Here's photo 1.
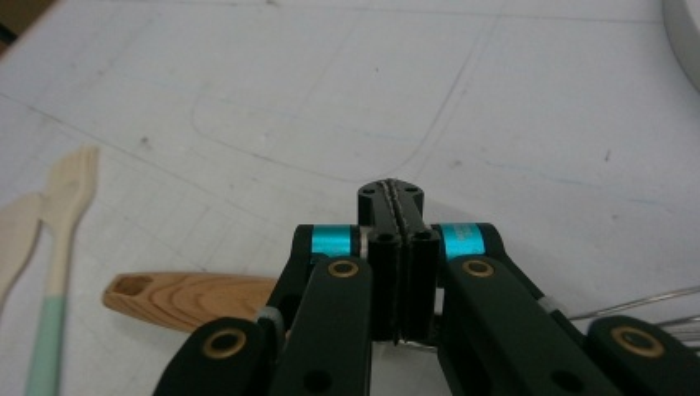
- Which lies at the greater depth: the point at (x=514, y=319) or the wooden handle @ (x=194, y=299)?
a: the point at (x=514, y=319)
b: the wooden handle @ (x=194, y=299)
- b
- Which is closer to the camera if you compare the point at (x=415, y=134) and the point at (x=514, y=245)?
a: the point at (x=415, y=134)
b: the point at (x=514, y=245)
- b
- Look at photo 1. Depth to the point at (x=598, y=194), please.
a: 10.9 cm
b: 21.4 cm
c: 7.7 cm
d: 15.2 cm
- a
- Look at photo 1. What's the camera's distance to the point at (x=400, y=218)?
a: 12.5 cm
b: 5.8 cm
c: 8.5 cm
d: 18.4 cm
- c
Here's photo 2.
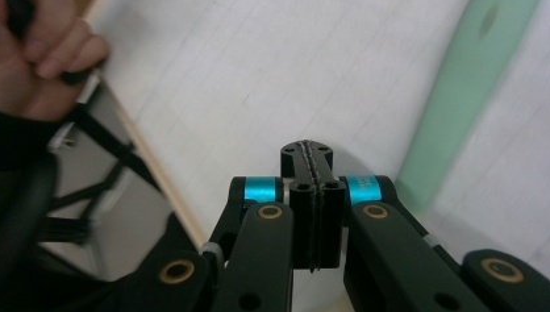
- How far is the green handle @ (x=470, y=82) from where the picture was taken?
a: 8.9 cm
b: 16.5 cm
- a
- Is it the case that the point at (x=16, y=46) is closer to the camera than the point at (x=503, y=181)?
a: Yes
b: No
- b
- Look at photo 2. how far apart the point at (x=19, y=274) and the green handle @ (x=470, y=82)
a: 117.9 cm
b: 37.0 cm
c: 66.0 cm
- b
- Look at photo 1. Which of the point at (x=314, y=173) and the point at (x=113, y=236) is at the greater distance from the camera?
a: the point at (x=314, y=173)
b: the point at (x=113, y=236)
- b
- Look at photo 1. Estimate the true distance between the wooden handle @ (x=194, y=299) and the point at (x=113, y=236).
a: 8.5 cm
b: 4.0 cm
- a
